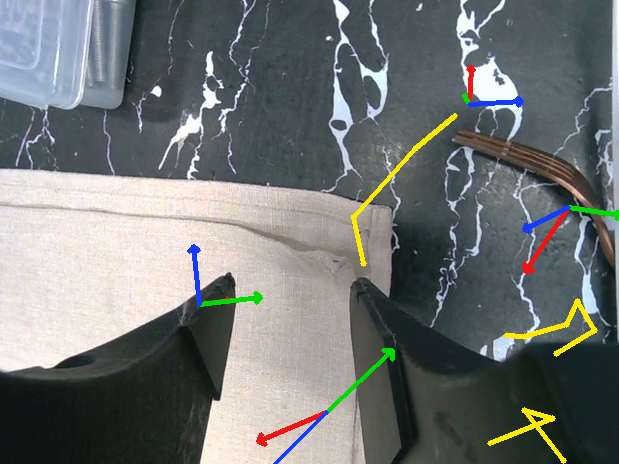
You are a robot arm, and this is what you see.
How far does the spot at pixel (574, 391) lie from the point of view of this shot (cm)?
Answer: ~3.1 cm.
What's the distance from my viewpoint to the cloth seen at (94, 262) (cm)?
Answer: ~24.1 cm.
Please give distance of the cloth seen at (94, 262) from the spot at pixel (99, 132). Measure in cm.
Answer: ~7.3 cm.
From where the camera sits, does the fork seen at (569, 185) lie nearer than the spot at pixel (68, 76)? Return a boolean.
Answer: True
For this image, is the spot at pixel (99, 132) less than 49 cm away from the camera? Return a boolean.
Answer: True
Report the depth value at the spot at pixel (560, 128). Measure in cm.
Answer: ~16.2 cm.
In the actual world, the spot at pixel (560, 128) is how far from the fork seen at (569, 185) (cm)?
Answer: ~3.1 cm.
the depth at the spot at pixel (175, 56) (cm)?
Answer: ~20.8 cm.
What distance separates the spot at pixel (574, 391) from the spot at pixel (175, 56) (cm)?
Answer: ~22.0 cm.
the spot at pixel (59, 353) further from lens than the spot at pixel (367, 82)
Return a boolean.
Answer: True
